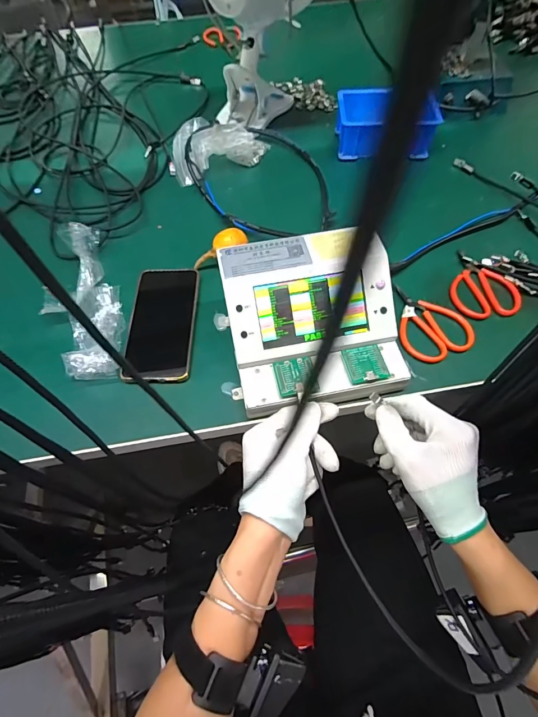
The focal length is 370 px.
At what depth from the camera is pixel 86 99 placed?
0.710m

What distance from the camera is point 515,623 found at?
0.287 metres

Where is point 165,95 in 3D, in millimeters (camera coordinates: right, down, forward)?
(-188, -467, 723)

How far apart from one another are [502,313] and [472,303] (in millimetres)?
35

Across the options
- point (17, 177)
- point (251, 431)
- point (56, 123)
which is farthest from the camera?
point (56, 123)

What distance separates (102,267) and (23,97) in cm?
44.6

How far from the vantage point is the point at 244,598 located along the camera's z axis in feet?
0.838

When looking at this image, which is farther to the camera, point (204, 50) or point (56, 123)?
point (204, 50)

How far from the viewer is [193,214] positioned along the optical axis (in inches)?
21.62

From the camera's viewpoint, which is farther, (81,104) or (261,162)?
(81,104)

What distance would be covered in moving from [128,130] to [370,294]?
1.788 ft

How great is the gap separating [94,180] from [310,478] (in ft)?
1.862

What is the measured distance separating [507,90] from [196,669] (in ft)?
2.876

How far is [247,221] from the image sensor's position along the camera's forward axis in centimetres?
52.5

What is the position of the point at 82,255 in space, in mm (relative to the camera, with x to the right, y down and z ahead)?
(-225, -119, 457)

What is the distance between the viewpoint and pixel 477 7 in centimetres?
61.0

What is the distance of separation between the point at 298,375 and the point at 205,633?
233 millimetres

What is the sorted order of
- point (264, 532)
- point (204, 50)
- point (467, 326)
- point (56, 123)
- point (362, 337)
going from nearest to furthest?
point (264, 532), point (362, 337), point (467, 326), point (56, 123), point (204, 50)

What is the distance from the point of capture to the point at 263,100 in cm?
64.9

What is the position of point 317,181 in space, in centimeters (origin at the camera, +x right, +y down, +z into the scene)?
(7.0, -25.3, 57.2)

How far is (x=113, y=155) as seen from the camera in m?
0.629

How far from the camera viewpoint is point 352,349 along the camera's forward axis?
1.254 ft

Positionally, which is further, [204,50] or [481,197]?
[204,50]
